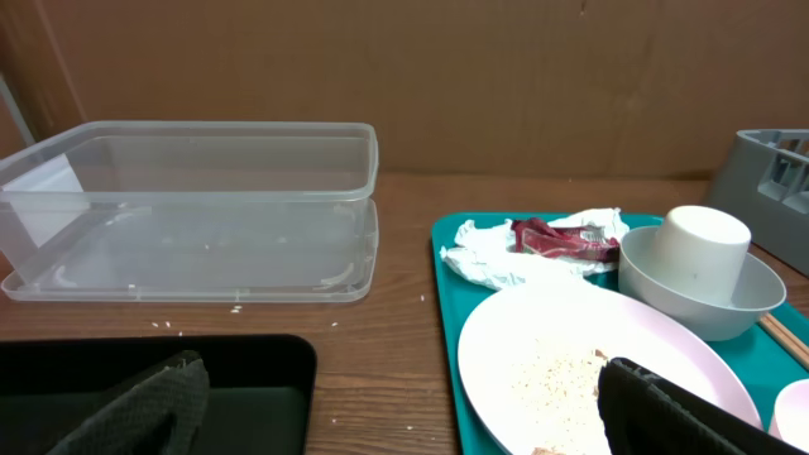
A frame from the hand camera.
### Give the straight-line distance between the black tray at pixel (x=57, y=373) and the tool tip.
[a] 47.6 cm [b] 28.5 cm [c] 79.3 cm
b

### Do we move right or left to line up with the large white plate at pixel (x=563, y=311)?
[a] right [b] left
a

### how far till the fingertips are even with the large white plate
[a] 36.0 cm [b] 117.3 cm [c] 64.9 cm [d] 19.9 cm
d

### Is the teal tray at pixel (x=762, y=364) on the left or right of the gripper as seen in the photo?
[a] right [b] left
a

### What's the remaining forward stroke to the teal tray at pixel (x=762, y=364)?
[a] 24.2 cm [b] 7.3 cm [c] 10.9 cm [d] 16.2 cm
d

